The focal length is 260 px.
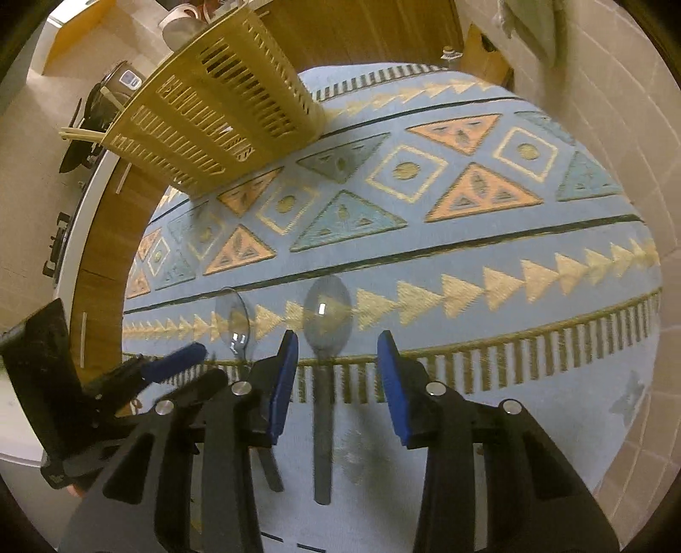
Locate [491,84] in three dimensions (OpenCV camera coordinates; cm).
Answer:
(14.7, -18.7, 17.0)

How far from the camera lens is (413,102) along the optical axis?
196 mm

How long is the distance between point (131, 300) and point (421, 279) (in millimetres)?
385

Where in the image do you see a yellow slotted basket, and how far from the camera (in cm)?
[221, 111], 16.7 cm

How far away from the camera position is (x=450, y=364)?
0.139 meters

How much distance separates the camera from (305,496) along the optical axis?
14.4 centimetres

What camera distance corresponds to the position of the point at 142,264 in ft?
0.979

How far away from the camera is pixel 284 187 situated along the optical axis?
0.727 ft

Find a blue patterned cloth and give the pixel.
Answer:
[490,264]

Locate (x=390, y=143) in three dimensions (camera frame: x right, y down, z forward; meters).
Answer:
(0.042, -0.110, 0.192)

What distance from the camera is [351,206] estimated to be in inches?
7.48

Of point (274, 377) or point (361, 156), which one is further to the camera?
point (361, 156)

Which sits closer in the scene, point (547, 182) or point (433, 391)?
point (433, 391)

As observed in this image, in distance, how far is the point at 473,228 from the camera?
6.00 inches

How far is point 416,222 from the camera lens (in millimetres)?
168

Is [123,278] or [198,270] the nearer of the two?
[198,270]

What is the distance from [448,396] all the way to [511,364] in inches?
3.17

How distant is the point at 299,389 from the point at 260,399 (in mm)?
105

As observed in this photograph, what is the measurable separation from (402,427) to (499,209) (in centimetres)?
14.8
